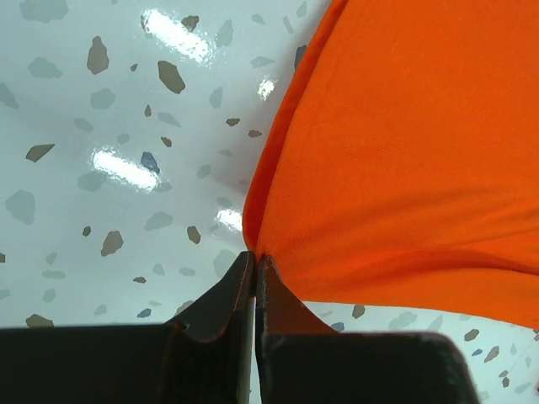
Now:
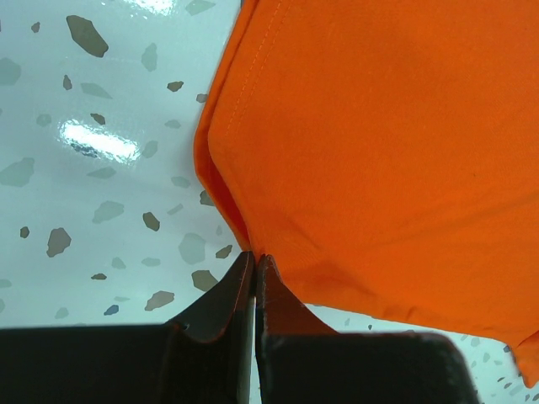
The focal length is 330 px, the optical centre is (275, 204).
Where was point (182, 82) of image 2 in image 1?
[238, 119]
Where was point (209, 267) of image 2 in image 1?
hidden
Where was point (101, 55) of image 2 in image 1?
[178, 92]
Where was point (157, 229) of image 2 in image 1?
[197, 242]
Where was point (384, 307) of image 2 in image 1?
hidden
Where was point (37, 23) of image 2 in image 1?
[135, 65]
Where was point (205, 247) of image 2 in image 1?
hidden
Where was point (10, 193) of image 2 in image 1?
[83, 196]
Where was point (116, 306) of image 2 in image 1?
[149, 310]
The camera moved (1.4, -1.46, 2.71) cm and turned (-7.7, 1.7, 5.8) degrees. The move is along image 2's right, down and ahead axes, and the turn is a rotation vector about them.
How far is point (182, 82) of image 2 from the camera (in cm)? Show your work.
Match in image 1: (238, 119)
Lens distortion: small
With the camera's turn undone = (238, 119) rotated by (7.7, -1.7, -5.8) degrees = (215, 74)
Parallax in x = 215 - 182 = 33 px
Pixels from centre = 215 - 275 = -60 px
Depth = (focal length × move right - pixels from centre × move ahead) / parallax = (330 × 1.4 - (-60) × 2.71) / 33 = (462 - (-162.6)) / 33 = 624.6 / 33 = 18.9 cm
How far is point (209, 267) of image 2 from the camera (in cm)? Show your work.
Match in image 1: hidden, so can't triangulate
Depth ≈ 22.9 cm
